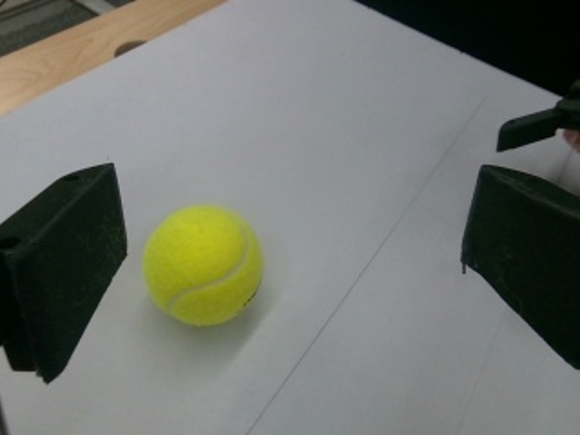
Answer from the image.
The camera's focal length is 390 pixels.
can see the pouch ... No.
breadth of the loose tennis ball (inches) ... 2.4
